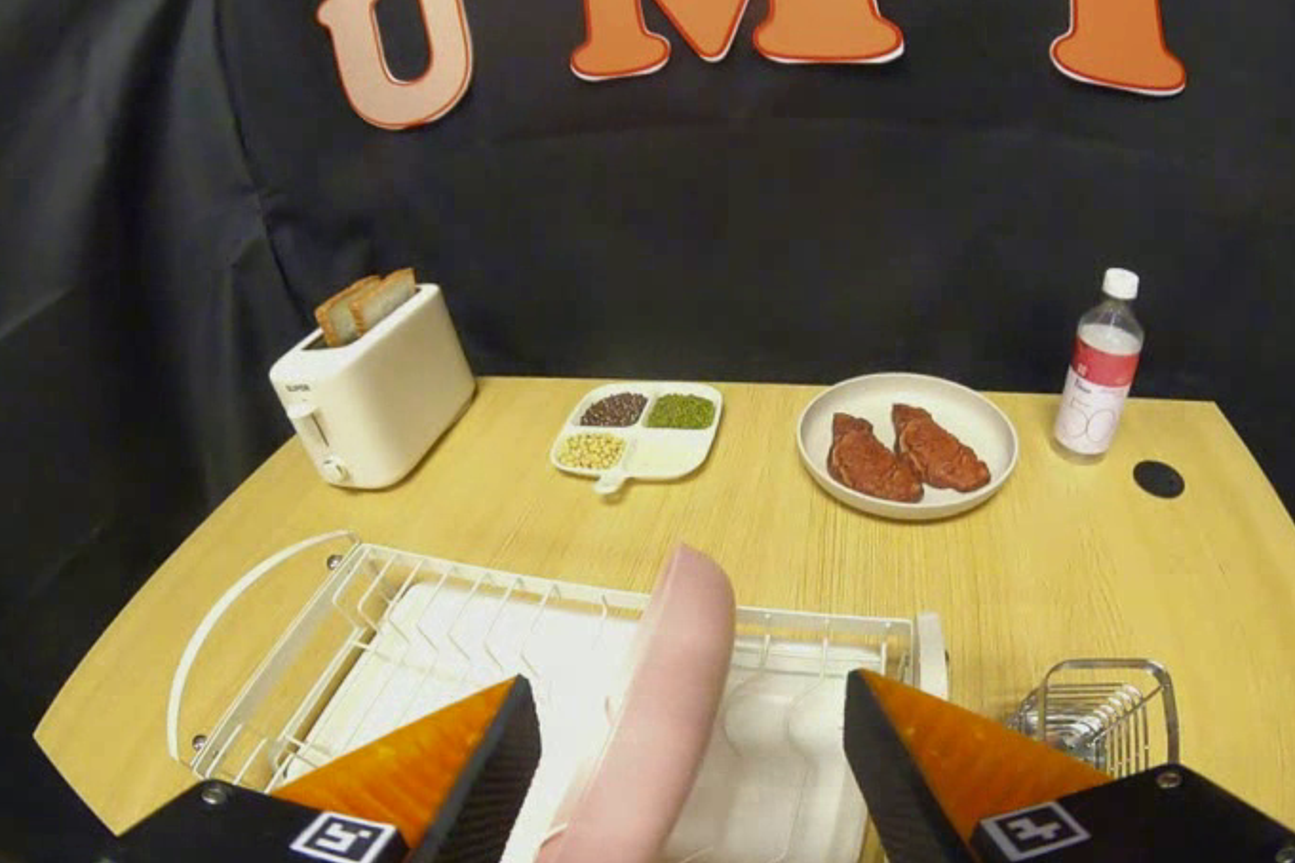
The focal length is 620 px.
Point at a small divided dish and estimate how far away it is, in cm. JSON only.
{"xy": [645, 451], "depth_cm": 57.7}
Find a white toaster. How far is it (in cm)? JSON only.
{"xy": [375, 394], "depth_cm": 53.5}
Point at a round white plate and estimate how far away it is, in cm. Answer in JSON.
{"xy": [866, 394], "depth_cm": 60.3}
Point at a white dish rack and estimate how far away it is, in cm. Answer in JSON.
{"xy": [748, 850], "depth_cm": 25.2}
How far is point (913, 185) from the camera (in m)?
0.555
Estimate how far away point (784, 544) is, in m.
0.468
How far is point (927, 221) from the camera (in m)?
0.576
